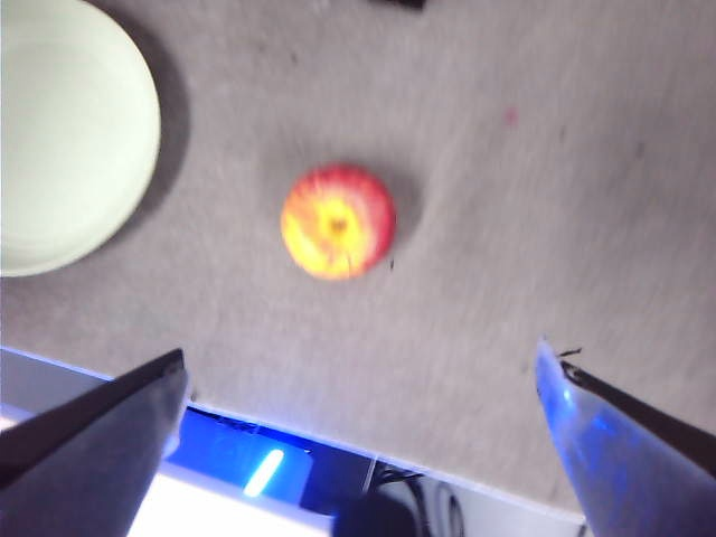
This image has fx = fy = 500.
Input: Please report how much more distance separates the camera from the spot at x=663, y=64 than from the spot at x=40, y=434. Report lengths in millimetres. Digits only.
Output: 266
Input: Tell me the distance between the camera and the plate at x=67, y=134. Report lengths in millimetres. Digits only.
Output: 363
Input: depth of the apple at x=337, y=223
Report lengths in millimetres. Digits only.
Output: 291
Input: From this vantage point, how far off is the spot at x=550, y=74 (millimetres)? Digits only.
Output: 354
Input: Measure the straight-line distance from the apple at x=337, y=223 to the spot at x=663, y=64. Report lengths in millimetres. Digits only.
Output: 258
Input: Camera distance of the spot at x=691, y=307 (millimetres)? Digits only.
Output: 339
Input: How much distance separates the camera from the spot at x=552, y=46 (millimetres)? Digits only.
Output: 355
Input: Compute the norm of the vector from the spot at x=691, y=307 to the plate at x=67, y=134. Report lengths in millimetres. Digits only.
Output: 449
